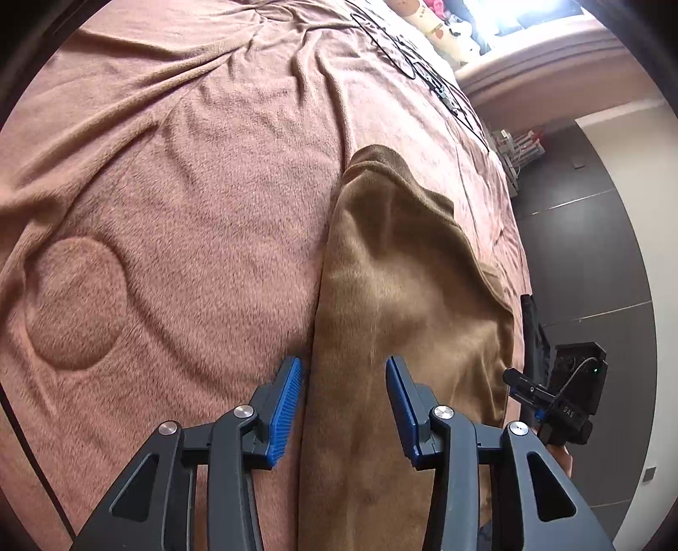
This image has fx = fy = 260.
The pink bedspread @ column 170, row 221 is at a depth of 3.6 inches.
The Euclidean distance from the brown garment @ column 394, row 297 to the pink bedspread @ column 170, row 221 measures 4.9 inches.
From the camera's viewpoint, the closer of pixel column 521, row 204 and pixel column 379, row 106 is pixel column 379, row 106.
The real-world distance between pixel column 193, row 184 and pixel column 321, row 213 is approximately 3.0 inches.
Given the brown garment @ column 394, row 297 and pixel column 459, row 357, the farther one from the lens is pixel column 459, row 357.
